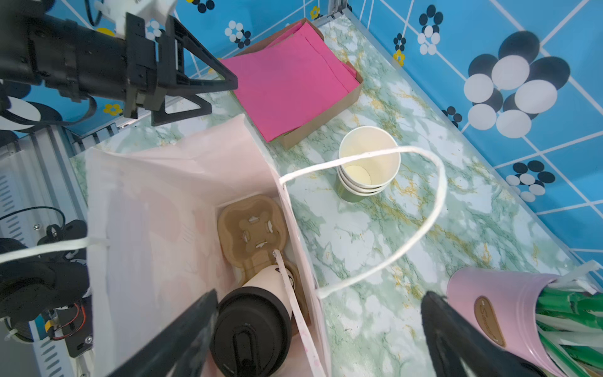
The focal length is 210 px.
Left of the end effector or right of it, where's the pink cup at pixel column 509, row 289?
right
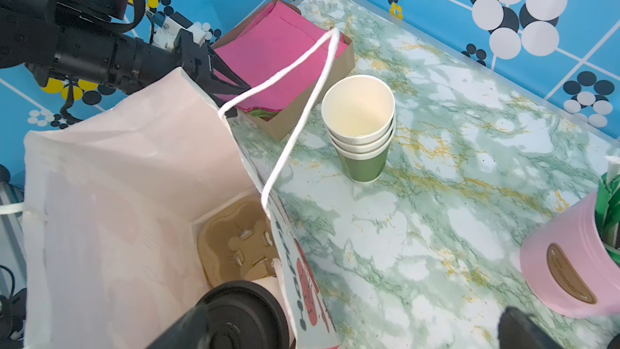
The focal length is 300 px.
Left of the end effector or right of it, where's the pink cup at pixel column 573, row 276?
right
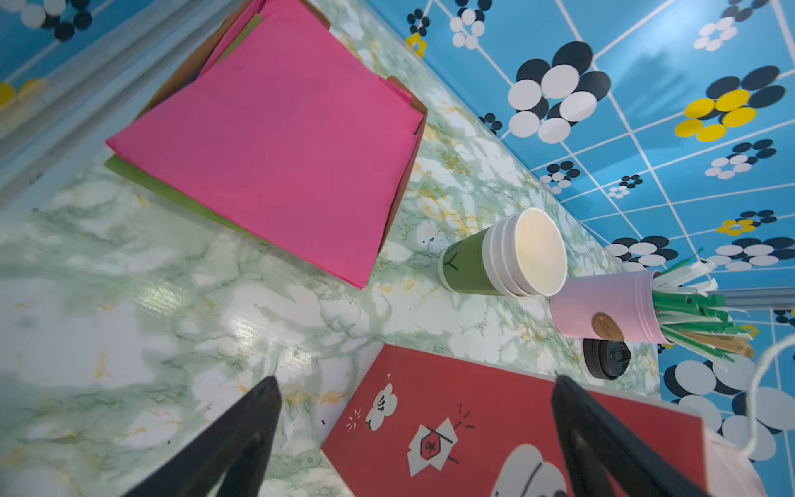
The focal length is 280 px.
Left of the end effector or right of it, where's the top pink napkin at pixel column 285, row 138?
left
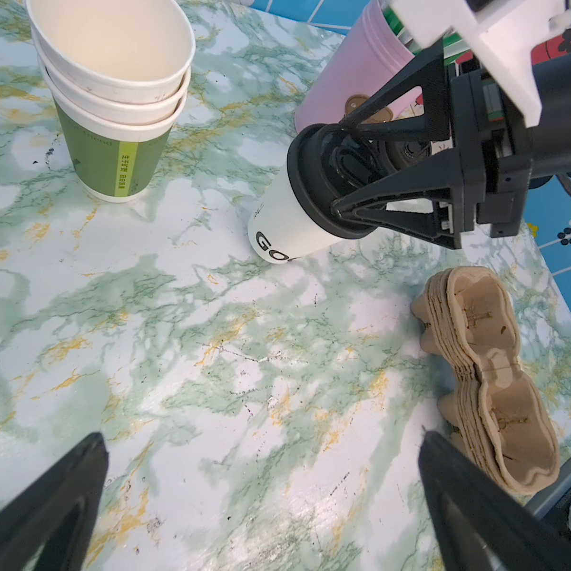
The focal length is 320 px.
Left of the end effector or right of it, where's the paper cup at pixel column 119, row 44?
left
